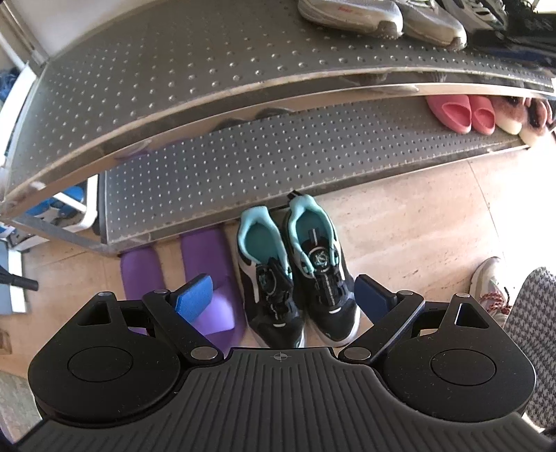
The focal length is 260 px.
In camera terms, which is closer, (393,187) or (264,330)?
(264,330)

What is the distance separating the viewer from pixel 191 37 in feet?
0.72

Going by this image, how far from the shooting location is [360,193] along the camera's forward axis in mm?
498

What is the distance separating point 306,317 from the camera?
0.40 m

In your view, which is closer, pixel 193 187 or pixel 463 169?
pixel 193 187

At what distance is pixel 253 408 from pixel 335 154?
1.524 feet

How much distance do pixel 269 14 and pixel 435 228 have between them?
0.49 m

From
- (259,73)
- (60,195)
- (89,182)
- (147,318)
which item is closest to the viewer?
(147,318)

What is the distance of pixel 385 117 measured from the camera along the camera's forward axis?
0.49 m

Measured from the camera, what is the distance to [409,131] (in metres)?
0.48

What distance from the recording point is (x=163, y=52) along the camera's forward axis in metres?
0.21

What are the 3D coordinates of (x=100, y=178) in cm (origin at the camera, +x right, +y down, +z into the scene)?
(-39.9, -9.1, 46.2)

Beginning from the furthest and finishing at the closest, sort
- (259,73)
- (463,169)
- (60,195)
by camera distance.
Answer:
(463,169), (60,195), (259,73)

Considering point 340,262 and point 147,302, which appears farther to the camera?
point 340,262

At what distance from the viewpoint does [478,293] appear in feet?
1.33

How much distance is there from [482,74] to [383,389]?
14.27 inches

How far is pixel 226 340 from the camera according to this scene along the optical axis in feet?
1.32

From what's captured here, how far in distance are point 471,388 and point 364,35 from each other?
0.992ft

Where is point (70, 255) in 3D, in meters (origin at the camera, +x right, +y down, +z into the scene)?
(-0.517, 0.087, 0.472)

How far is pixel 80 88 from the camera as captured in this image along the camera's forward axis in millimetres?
211

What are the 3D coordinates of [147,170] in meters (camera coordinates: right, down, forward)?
(-0.271, -0.100, 0.464)

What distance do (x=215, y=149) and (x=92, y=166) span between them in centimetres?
30.5

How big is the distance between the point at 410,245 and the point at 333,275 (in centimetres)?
19.5
